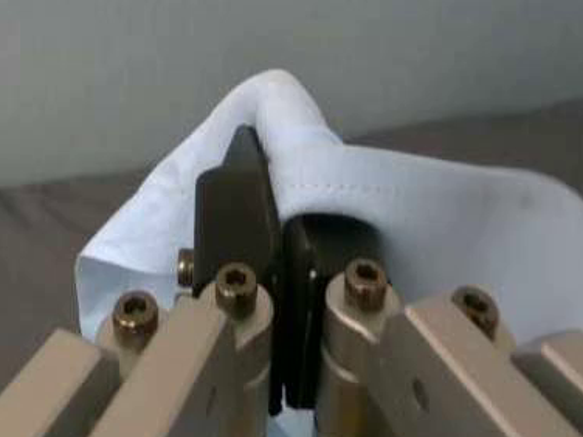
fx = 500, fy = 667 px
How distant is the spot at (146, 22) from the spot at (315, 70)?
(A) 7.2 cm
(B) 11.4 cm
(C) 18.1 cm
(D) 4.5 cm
(C)
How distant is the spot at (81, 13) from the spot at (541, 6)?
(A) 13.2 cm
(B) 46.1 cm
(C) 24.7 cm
(B)
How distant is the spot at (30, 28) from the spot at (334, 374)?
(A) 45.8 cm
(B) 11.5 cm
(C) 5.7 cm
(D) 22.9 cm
(A)
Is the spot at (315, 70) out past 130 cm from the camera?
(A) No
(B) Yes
(A)
